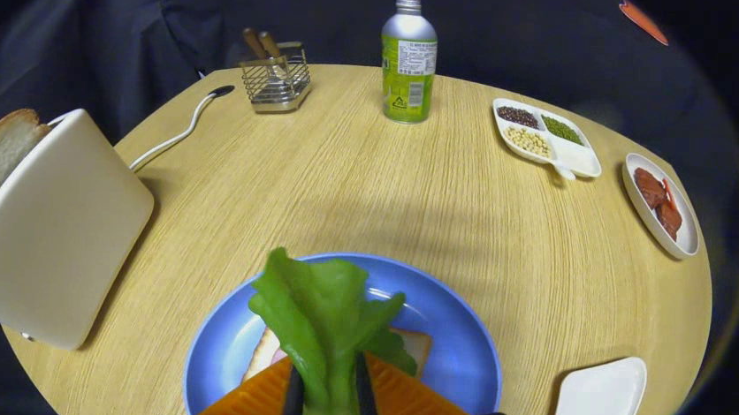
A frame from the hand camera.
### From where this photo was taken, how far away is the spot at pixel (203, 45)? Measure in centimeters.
67.1 cm, roughly.

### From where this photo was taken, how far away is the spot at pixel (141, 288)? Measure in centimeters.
20.5 cm, roughly.

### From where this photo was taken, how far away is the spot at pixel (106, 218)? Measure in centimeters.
18.4 cm, roughly.

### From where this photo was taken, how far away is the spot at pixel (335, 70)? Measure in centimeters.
51.1 cm, roughly.

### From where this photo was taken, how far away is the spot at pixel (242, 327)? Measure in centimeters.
17.0 cm, roughly.

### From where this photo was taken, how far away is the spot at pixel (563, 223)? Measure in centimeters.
25.8 cm, roughly.

